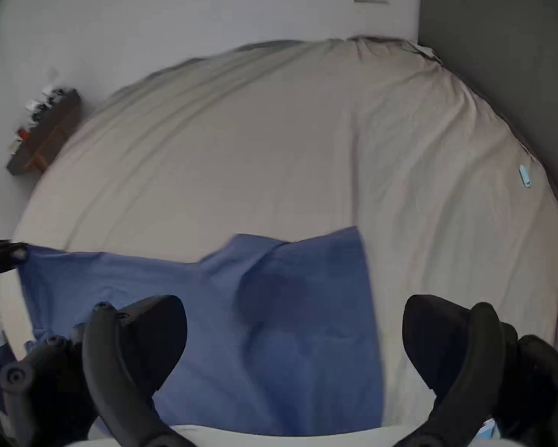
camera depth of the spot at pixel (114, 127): 528 mm
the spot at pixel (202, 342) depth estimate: 212 mm
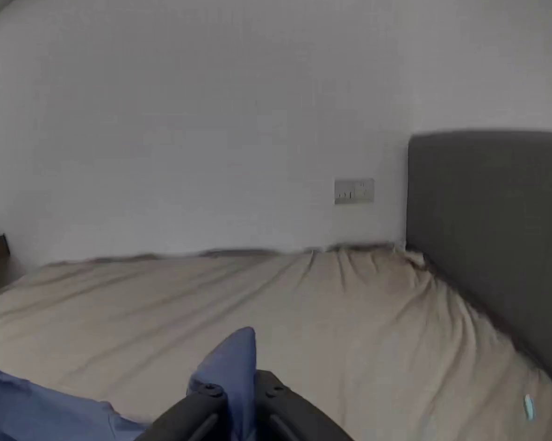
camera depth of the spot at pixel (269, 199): 1117 mm
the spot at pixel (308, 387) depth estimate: 426 mm
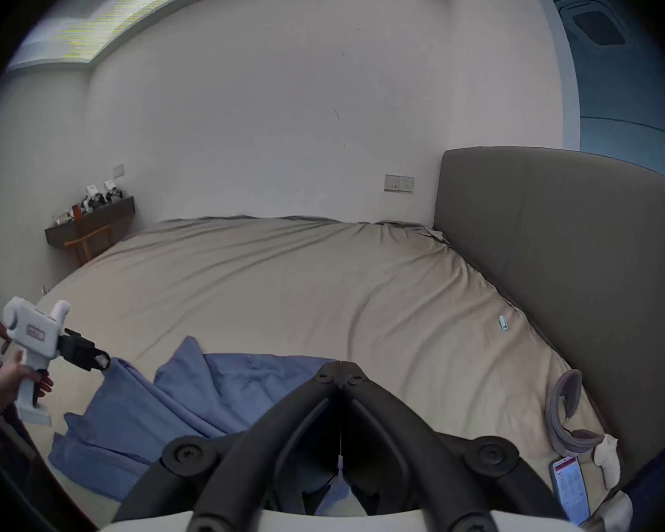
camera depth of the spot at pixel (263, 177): 1235 mm
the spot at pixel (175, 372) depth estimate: 316 mm
